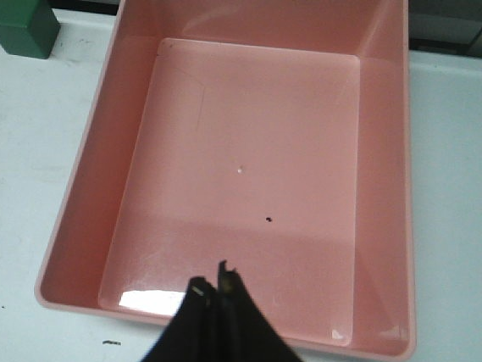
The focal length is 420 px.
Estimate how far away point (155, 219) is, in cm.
38.6
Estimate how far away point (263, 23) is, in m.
0.419
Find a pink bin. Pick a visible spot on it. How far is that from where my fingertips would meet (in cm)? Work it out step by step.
Where the fingertips would meet: pixel (219, 308), depth ≈ 11.7 cm
Pink bin: pixel (236, 178), depth ≈ 39.9 cm
Forward = object depth − fingertip depth = 39.9 − 11.7 = 28.2 cm
Right of the fingertips ≈ 2.4 cm
Down from the fingertips ≈ -4.7 cm
Straight-line distance = √(forward² + right² + down²) = √(28.2² + 2.4² + (-4.7)²) = 28.7 cm
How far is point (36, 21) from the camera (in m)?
0.429
